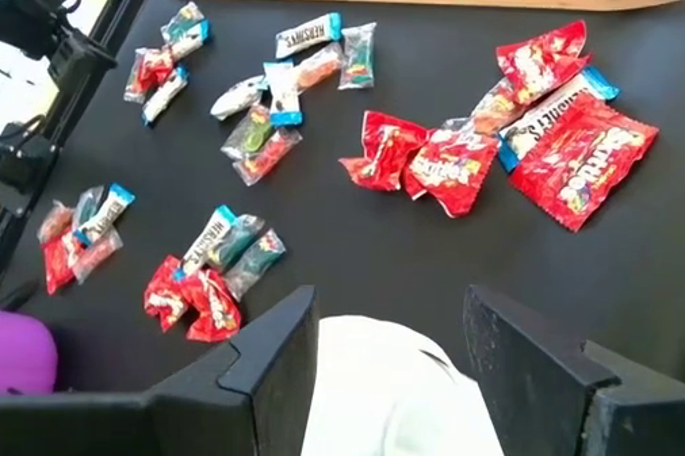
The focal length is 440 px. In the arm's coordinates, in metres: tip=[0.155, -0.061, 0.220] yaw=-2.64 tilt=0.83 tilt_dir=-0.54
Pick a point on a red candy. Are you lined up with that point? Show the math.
Red candy: pixel (586, 152)
Spot straight below the gripper: (532, 350)
Offset right in the picture ≈ 0.054 m
Offset up in the picture ≈ 0.131 m
Picture right, in the arm's axes = (cos(yaw), sin(yaw)) = (cos(-2.64), sin(-2.64)) = (-0.877, -0.481)
Picture up, in the arm's axes = (-sin(yaw), cos(yaw)) = (0.481, -0.877)
Move = offset right · picture right + offset up · picture up = 0.054 · (-0.877, -0.481) + 0.131 · (0.481, -0.877) = (0.016, -0.141) m
New position = tip + move = (0.155, -0.061) + (0.016, -0.141) = (0.171, -0.202) m
Distance to move = √(0.016² + (-0.141)²) = 0.142 m
Lined up (within 0.02 m)? 0.142 ≥ 0.02, so no
